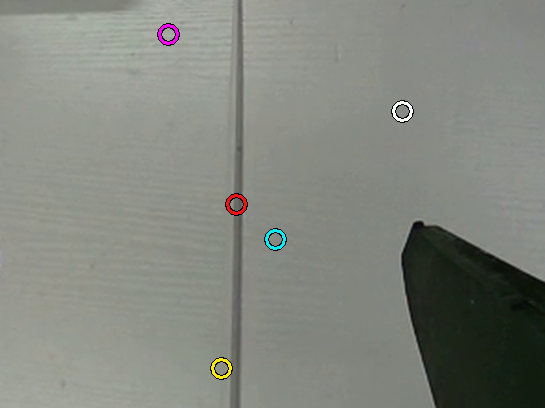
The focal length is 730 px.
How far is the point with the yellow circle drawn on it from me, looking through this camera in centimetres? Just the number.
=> 38.8
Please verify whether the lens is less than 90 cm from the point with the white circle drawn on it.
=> yep
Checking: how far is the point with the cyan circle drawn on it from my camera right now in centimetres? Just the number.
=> 38.0
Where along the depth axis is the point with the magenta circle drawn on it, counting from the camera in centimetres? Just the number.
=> 38.7
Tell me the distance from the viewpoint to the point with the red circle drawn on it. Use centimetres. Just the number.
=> 38.3
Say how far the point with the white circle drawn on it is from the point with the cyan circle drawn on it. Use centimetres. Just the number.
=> 9.1
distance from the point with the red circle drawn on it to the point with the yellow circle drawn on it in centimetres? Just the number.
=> 8.6
